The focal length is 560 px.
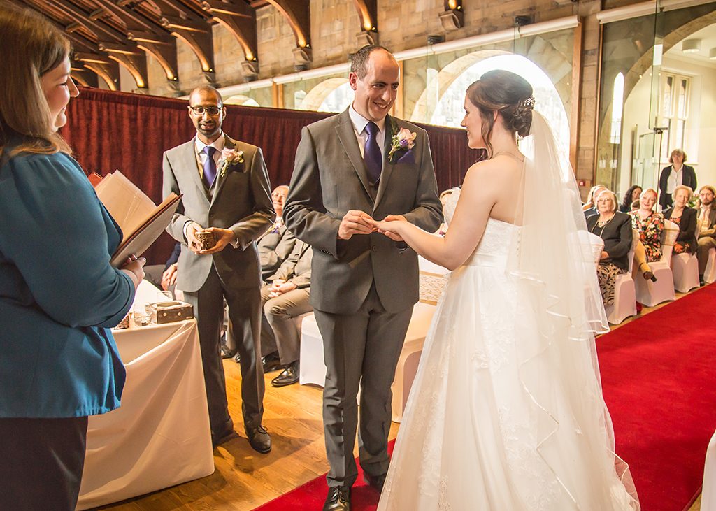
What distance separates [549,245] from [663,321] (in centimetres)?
460

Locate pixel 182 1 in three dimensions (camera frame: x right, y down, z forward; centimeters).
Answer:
(-454, -657, 1448)

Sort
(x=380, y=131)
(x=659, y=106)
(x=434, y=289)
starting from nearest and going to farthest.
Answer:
(x=380, y=131) → (x=434, y=289) → (x=659, y=106)

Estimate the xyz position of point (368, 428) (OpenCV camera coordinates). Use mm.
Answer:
(43, 733, 2381)

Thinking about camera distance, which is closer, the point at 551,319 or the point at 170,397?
the point at 551,319

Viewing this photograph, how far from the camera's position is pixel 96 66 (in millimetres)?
20641

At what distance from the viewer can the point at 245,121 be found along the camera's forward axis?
6176 millimetres

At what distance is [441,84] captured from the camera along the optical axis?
34.4 feet

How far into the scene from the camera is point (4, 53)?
3.69ft

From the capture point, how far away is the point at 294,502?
8.00 ft

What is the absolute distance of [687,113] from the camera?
523 inches

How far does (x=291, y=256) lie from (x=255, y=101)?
1082 cm

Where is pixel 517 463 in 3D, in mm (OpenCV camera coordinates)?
(506, 660, 1784)

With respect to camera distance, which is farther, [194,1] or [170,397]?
[194,1]

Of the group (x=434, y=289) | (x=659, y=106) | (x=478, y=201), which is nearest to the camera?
(x=478, y=201)

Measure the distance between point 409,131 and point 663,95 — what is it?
11.9 m

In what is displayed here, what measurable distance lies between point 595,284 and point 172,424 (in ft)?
6.10

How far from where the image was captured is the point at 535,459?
1778 millimetres

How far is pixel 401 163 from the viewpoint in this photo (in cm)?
229

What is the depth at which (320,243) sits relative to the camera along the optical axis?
2174mm

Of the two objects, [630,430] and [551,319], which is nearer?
[551,319]

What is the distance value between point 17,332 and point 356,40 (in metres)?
11.3

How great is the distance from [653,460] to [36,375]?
290 centimetres
